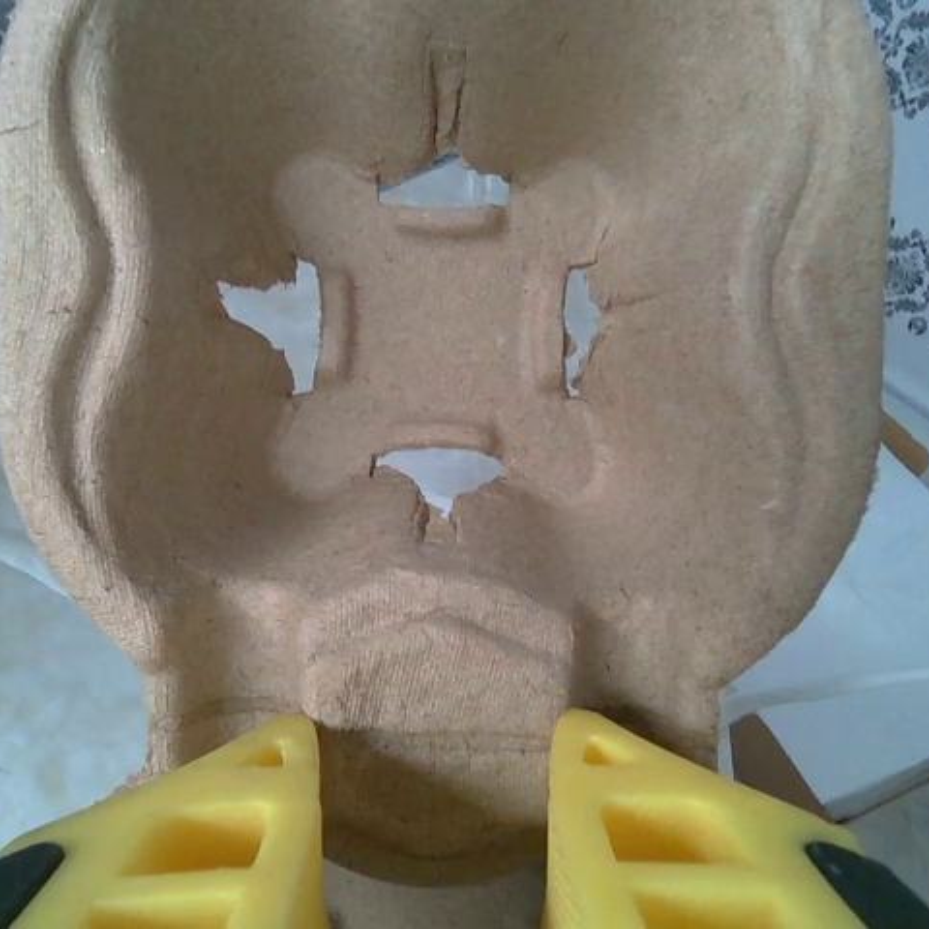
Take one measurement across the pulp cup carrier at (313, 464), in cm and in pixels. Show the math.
Real size ≈ 9.9 cm
Edge pixels: (4, 464), (875, 464)
Size in the image = 875 - 4 = 871 px
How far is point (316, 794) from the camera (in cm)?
7.3
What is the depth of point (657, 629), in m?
0.095
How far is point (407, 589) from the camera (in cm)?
8.9
